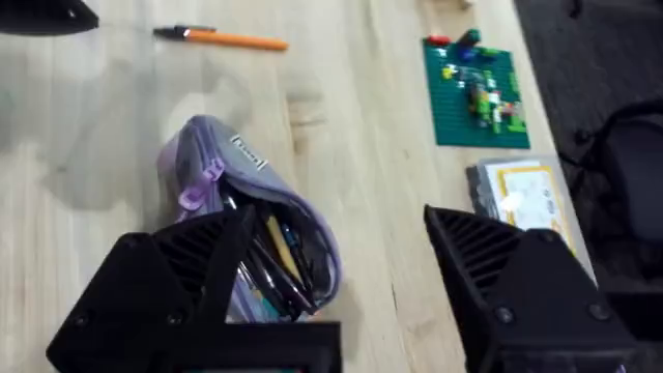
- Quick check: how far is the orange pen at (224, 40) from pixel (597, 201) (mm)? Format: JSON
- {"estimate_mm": 2011}
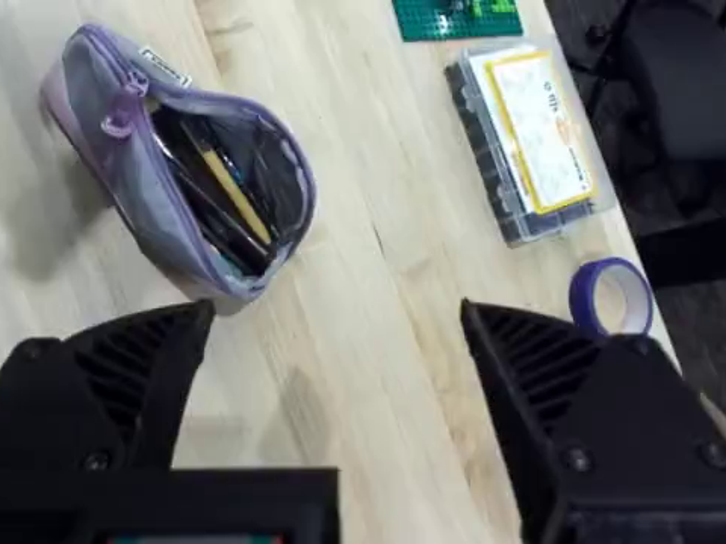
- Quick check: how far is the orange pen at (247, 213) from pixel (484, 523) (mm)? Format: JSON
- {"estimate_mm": 346}
